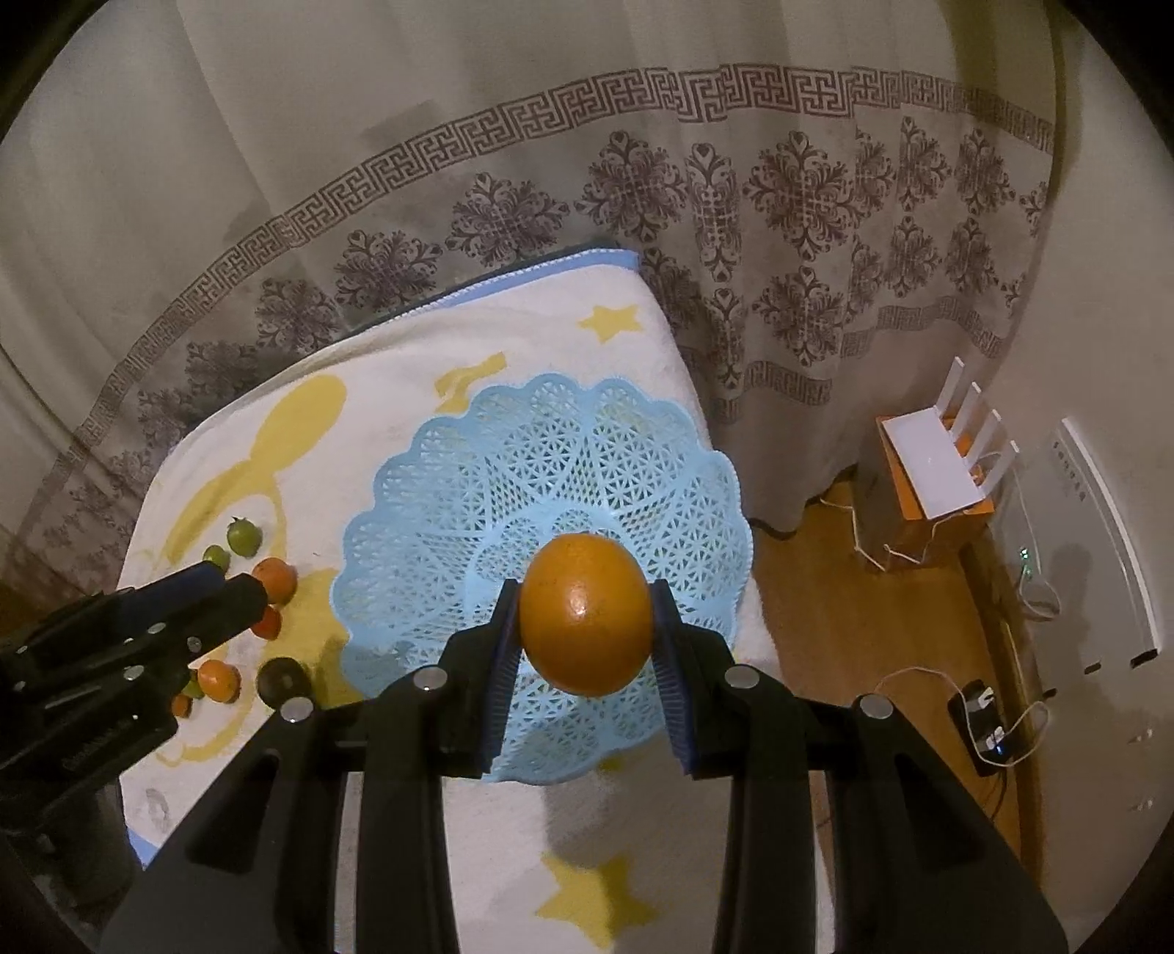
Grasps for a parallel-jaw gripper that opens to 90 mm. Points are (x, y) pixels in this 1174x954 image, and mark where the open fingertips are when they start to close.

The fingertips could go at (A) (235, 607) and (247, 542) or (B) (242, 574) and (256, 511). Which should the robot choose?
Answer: B

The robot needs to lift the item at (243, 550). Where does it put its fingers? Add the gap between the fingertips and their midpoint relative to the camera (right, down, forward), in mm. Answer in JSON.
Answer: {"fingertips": [[238, 567], [260, 516]], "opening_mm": 55, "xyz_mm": [-318, 58, 343]}

